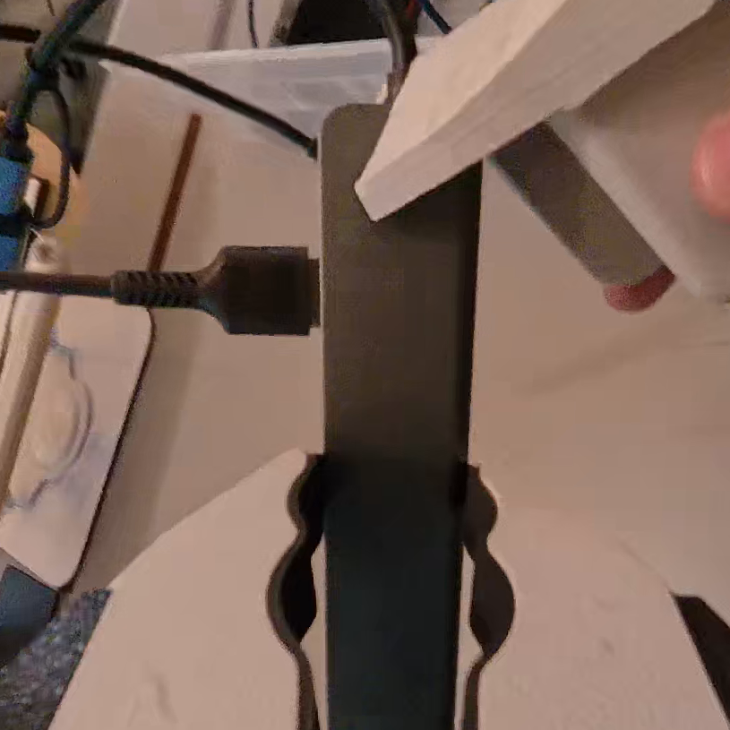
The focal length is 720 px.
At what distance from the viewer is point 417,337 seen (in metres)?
0.128

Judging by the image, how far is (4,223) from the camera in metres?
0.170

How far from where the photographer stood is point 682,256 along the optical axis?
12.1 centimetres

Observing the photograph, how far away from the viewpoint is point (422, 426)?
0.129 meters

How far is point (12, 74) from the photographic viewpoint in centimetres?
303.9

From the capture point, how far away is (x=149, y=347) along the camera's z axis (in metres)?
0.564
